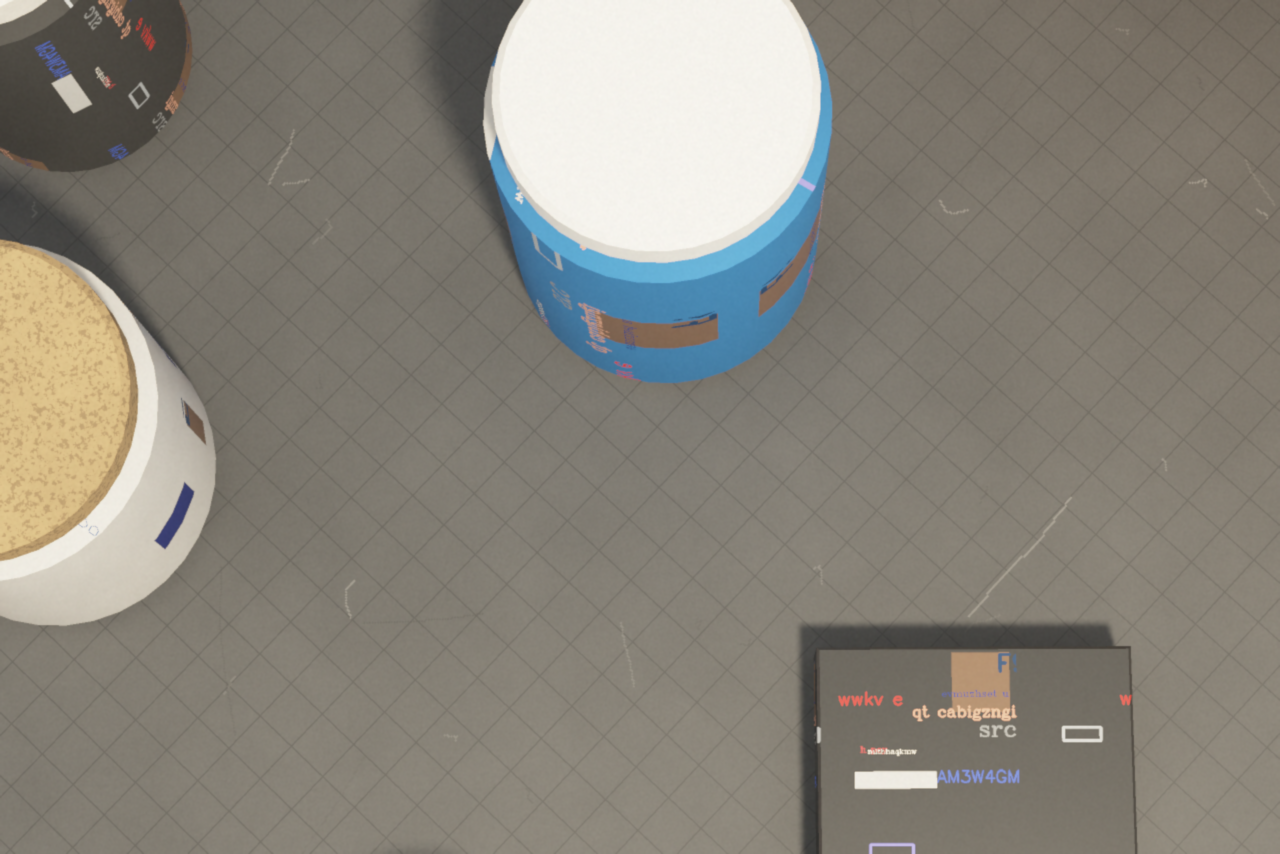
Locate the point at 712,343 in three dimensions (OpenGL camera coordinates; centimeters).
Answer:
(2.0, 2.3, -80.0)

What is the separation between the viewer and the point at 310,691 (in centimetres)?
83.3

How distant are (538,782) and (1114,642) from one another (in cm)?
16.7

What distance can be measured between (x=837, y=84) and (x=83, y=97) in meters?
0.219

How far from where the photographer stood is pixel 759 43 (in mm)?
713

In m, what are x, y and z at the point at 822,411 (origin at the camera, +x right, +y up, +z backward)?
(0.052, 0.004, -0.844)

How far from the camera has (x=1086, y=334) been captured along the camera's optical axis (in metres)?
0.846

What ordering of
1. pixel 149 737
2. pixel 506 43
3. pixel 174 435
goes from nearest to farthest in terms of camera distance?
pixel 506 43
pixel 174 435
pixel 149 737

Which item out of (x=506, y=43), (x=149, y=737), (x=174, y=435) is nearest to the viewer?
(x=506, y=43)

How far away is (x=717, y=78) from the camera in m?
0.712

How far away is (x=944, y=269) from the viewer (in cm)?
85.1

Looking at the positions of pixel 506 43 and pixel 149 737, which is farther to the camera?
pixel 149 737

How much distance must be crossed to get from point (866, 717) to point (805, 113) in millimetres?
181

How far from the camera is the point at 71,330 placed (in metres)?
0.737

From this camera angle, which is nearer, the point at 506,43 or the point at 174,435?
the point at 506,43

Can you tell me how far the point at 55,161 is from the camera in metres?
0.847

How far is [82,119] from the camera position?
81.6cm

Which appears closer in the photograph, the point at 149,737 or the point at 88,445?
the point at 88,445

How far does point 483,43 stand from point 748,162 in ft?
0.599

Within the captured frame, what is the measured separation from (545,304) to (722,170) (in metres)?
0.116

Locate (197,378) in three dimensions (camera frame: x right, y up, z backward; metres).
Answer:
(-0.128, 0.014, -0.851)

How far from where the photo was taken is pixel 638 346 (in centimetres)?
79.6

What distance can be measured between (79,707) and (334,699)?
0.072m
